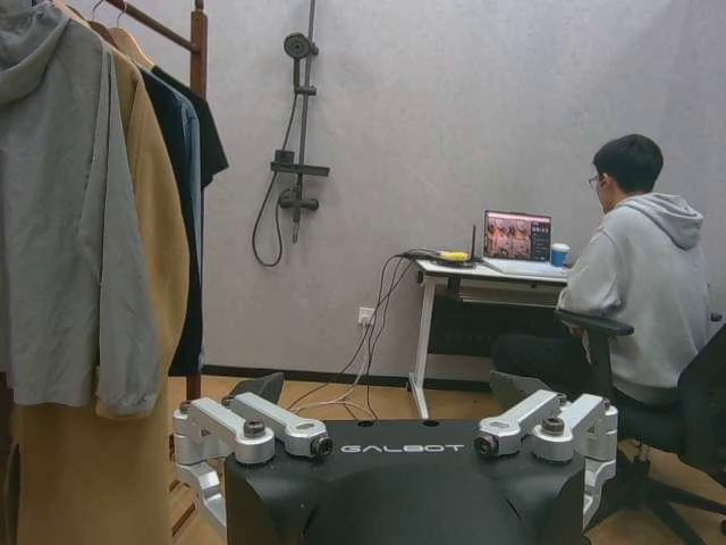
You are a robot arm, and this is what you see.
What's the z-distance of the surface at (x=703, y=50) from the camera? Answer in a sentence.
Its depth is about 2.05 m.

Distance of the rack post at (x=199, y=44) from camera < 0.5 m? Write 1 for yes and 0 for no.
0

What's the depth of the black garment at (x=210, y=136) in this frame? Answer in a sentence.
It's 1.05 m away.

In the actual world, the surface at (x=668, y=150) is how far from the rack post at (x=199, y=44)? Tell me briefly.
Approximately 2.18 m.

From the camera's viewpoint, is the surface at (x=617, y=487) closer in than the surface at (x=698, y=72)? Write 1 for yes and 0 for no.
1

